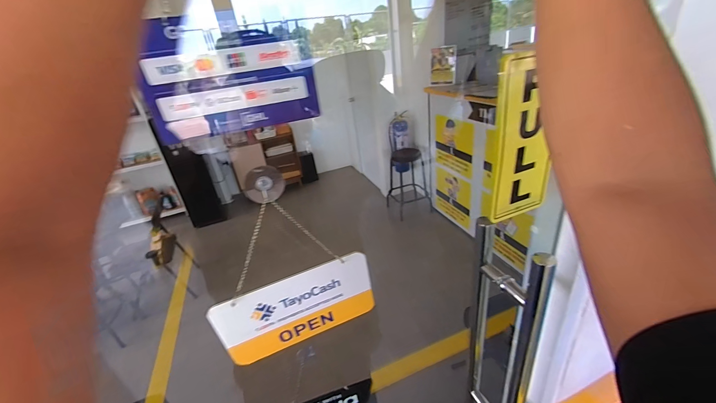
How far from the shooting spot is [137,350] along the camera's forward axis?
2.03 meters

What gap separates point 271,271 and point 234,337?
103 mm

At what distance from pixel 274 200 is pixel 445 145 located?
2479 mm

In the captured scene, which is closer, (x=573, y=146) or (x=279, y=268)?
(x=573, y=146)

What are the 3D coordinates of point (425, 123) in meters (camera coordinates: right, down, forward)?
(0.621, -0.718, 2.774)

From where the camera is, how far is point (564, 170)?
10.03 inches

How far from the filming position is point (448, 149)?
102.21 inches

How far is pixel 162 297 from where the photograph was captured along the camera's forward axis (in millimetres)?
2317

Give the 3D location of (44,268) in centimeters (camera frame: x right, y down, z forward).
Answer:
(-13.6, 2.9, 13.1)

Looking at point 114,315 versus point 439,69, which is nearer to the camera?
point 114,315

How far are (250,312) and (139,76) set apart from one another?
0.28 m

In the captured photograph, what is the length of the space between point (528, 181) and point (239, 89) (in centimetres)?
40.9

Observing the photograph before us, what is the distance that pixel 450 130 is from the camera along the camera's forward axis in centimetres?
251.5

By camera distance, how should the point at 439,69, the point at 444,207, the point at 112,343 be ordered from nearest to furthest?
the point at 112,343, the point at 439,69, the point at 444,207

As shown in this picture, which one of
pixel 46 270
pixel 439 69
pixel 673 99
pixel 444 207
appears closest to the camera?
pixel 46 270

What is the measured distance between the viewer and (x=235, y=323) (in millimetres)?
378

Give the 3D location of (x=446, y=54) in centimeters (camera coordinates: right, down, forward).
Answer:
(71.4, -118.3, 244.0)

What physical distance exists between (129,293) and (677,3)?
2.99m

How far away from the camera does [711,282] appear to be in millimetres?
179

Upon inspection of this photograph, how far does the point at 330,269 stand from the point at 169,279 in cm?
250.1

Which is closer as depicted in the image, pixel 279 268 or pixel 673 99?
pixel 673 99

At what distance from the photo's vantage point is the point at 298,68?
0.932ft

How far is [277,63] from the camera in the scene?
0.28 m
